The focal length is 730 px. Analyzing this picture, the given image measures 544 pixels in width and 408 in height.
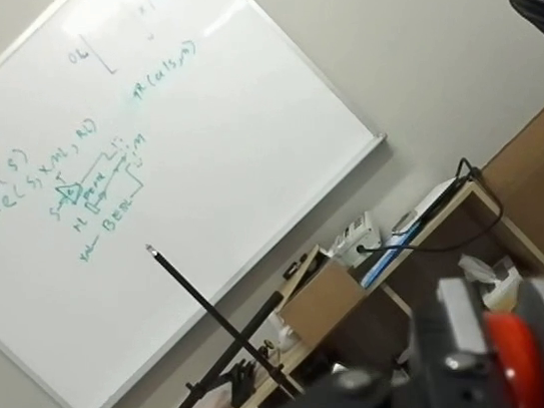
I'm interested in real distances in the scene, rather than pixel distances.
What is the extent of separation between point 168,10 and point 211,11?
0.140m

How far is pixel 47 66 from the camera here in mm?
2561

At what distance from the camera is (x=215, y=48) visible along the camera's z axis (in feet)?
8.276

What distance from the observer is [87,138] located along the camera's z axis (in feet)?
8.453

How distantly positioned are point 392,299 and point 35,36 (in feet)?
4.747

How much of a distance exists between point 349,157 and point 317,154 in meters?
0.111

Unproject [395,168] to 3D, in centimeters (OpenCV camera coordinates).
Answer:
(42.7, -12.1, 252.1)

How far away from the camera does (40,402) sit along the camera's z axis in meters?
2.682

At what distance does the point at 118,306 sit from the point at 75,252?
236 millimetres

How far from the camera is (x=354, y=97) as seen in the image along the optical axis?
2.507 meters

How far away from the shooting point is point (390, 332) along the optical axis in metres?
2.252

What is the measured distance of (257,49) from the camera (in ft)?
8.254

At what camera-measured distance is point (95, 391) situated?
2.674m

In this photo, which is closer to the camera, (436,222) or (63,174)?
(436,222)

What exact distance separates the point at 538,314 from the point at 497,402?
46mm

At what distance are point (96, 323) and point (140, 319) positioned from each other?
15.3 centimetres

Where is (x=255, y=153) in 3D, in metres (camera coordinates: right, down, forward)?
(-0.050, -0.169, 2.556)

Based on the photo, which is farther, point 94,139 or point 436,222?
point 94,139

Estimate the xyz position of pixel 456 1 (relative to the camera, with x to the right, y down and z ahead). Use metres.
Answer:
(0.619, -0.677, 2.453)

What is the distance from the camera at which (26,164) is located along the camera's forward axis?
259.6 centimetres
